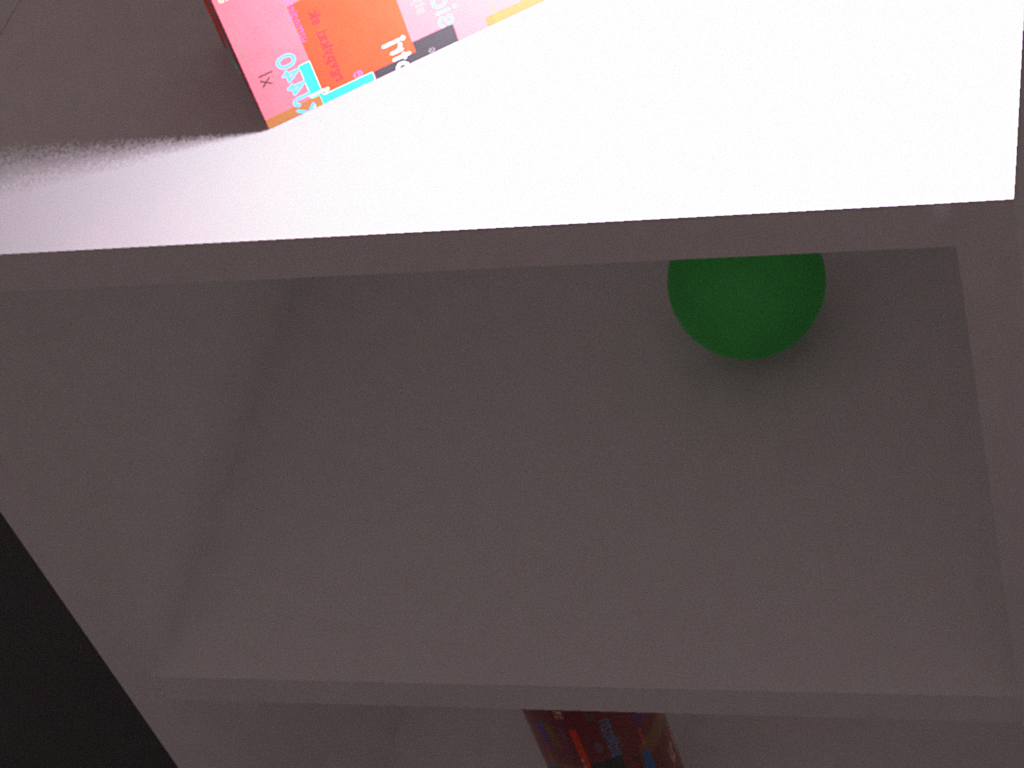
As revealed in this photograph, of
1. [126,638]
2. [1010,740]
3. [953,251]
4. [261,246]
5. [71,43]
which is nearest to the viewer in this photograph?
[261,246]

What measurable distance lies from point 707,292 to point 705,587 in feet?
0.340

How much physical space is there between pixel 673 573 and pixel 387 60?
0.214 meters

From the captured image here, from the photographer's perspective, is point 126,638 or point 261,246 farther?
point 126,638

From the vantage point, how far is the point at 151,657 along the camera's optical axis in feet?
2.298

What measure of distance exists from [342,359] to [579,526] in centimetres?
14.0

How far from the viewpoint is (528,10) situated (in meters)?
0.557

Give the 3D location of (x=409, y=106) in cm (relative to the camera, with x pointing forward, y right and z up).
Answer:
(54.2, -2.8, 7.5)

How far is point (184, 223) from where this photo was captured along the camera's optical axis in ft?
1.746

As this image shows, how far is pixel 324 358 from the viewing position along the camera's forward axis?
31.07 inches

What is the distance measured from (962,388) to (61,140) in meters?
0.318

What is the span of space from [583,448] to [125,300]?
0.170 metres

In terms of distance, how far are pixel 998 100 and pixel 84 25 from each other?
0.284 metres

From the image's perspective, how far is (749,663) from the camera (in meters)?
0.639

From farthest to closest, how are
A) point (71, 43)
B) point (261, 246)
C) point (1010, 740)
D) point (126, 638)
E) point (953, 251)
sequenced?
1. point (1010, 740)
2. point (953, 251)
3. point (126, 638)
4. point (71, 43)
5. point (261, 246)

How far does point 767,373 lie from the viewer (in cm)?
72.2

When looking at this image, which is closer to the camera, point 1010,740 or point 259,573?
point 259,573

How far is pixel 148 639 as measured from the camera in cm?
69.9

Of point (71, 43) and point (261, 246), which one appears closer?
point (261, 246)

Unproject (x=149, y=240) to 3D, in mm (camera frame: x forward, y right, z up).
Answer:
(531, -96, 38)

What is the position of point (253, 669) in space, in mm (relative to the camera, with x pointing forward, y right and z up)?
(691, -89, -99)

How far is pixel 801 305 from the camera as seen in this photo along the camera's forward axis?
696mm

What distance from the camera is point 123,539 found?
26.95 inches
